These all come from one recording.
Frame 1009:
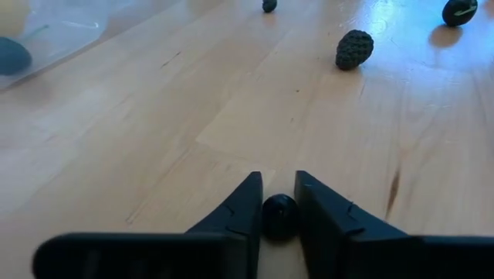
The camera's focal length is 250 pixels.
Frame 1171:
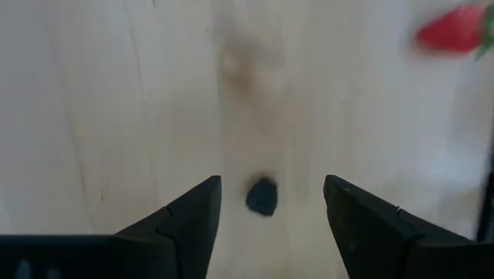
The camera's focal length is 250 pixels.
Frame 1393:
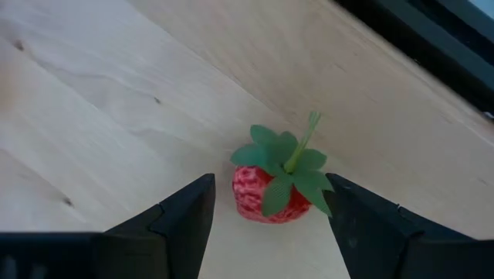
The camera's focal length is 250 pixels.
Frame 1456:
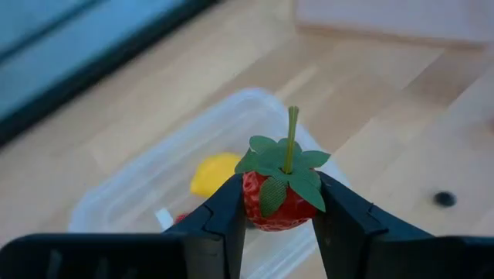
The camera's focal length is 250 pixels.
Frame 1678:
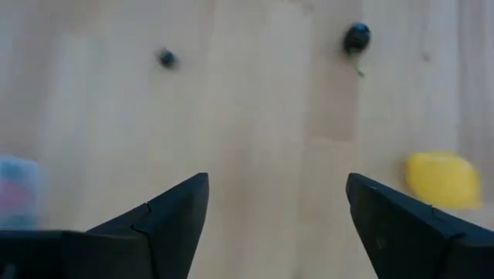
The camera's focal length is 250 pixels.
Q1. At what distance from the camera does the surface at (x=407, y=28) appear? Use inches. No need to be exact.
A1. 9in

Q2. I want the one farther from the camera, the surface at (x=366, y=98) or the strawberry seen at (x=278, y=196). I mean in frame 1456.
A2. the surface at (x=366, y=98)

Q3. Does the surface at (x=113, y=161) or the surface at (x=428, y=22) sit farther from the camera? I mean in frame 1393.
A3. the surface at (x=113, y=161)

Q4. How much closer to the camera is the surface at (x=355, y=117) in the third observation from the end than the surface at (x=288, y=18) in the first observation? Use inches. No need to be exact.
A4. 6in

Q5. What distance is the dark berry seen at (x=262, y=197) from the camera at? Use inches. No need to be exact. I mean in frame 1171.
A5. 7in

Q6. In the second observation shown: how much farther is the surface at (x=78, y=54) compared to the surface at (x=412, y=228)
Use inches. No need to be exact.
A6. 3in

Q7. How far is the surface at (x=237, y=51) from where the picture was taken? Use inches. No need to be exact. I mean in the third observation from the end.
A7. 4in

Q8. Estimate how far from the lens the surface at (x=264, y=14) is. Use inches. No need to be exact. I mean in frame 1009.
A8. 10in

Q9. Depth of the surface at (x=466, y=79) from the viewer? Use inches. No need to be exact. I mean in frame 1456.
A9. 11in

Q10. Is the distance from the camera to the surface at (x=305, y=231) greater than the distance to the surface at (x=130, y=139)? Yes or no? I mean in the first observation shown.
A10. no

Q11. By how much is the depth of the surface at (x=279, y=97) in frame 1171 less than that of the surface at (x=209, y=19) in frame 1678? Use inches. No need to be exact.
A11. 3in

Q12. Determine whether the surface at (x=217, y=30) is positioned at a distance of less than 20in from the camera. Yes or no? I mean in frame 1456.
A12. yes

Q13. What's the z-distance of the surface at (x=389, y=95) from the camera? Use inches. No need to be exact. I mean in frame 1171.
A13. 7in

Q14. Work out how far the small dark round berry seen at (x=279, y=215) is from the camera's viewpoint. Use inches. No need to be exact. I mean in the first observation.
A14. 4in

